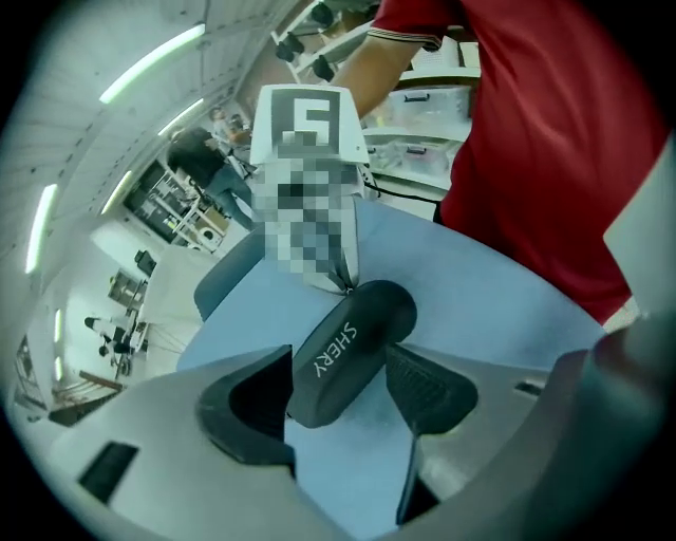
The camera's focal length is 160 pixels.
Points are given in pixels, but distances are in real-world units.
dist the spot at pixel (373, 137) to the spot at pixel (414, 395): 1.91 m
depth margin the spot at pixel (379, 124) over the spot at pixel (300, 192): 0.99 m
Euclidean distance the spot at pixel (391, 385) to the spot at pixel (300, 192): 0.16 m
